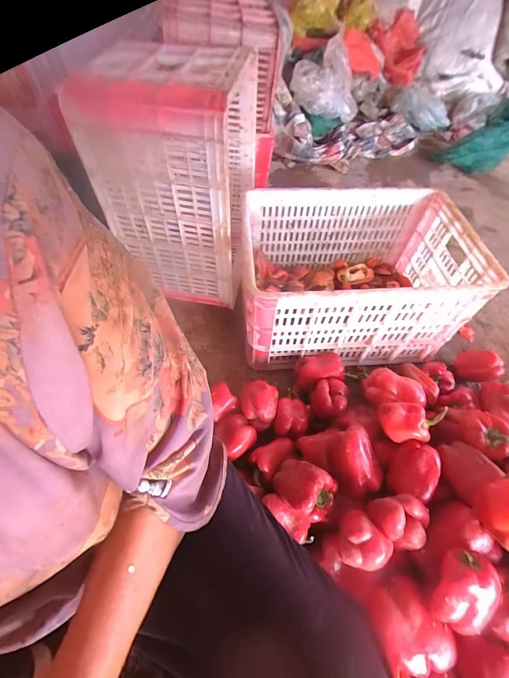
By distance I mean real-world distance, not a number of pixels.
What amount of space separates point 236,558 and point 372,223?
0.82m

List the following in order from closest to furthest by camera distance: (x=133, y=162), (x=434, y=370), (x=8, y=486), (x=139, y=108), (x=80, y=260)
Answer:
(x=80, y=260) → (x=8, y=486) → (x=139, y=108) → (x=133, y=162) → (x=434, y=370)

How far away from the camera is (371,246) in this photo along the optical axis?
901 mm

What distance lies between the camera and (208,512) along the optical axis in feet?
0.97

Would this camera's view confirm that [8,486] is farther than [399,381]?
No

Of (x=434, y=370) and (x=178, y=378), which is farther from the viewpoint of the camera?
(x=434, y=370)

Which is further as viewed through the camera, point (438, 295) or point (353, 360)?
point (353, 360)

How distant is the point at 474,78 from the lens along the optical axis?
1.53 metres

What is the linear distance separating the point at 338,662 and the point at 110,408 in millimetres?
224

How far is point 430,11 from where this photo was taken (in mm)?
1484

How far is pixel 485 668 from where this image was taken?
1.410ft

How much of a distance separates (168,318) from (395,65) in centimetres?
190.4

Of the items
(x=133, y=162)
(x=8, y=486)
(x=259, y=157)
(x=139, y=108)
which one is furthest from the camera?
(x=259, y=157)

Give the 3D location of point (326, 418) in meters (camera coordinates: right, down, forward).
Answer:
(0.159, 0.176, 0.693)

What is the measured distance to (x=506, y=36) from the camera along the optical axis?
138.4cm

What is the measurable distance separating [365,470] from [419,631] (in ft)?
0.72

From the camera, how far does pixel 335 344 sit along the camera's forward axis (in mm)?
727

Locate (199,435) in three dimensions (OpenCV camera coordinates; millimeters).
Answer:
(-50, 87, 281)

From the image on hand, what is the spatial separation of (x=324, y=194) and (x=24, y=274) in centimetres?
75.4

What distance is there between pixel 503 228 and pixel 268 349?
3.550ft

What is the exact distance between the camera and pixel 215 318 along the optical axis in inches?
34.53

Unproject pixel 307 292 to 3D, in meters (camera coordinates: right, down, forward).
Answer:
(0.097, -0.084, 0.570)

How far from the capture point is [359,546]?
463 mm
